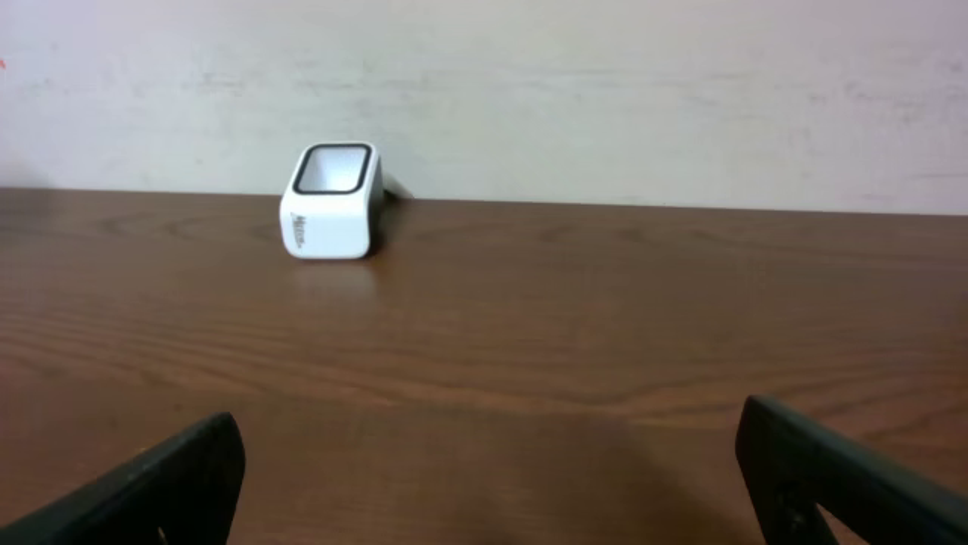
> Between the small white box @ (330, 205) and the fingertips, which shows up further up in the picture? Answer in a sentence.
In the picture, the small white box @ (330, 205) appears further up.
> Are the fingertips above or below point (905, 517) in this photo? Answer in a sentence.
The fingertips appear above point (905, 517) in the photo.
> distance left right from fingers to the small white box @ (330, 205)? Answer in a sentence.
To line the gripper up with the small white box, it needs to move 14.4 cm to the left.
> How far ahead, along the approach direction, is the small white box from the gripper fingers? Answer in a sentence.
The forward offset of the small white box from the gripper's fingertips along the tool axis is 37.7 cm.
